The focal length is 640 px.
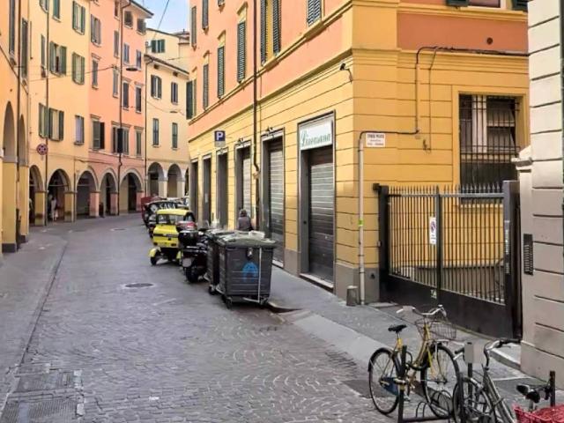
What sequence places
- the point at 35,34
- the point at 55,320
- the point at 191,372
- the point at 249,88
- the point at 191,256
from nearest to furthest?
1. the point at 191,372
2. the point at 55,320
3. the point at 191,256
4. the point at 249,88
5. the point at 35,34

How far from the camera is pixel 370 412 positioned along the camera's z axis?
5949 mm

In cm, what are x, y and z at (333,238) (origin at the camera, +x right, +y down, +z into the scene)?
(101, 53, 1257)

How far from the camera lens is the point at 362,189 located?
11258 millimetres

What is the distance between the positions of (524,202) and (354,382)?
2724mm

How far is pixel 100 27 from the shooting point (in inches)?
1702

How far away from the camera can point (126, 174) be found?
4759 centimetres

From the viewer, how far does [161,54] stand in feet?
192

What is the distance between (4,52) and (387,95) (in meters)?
11.1

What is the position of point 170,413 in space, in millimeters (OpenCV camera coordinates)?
(-1027, 1863, 5902)

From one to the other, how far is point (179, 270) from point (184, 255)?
7.02ft

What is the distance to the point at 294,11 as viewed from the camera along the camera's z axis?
48.8ft

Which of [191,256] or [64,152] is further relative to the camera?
[64,152]

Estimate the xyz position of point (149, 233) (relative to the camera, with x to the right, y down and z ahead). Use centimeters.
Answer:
(-597, 97, 2884)

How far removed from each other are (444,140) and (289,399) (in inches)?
271

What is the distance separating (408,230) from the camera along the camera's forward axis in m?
10.9

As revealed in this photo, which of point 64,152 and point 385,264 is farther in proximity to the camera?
point 64,152

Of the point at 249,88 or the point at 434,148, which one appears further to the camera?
the point at 249,88

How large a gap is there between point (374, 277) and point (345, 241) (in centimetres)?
91

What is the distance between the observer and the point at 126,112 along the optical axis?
4719cm

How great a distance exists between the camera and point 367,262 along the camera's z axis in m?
11.4

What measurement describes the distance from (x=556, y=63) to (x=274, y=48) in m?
10.9

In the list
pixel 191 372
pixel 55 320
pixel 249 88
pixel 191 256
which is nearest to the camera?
pixel 191 372
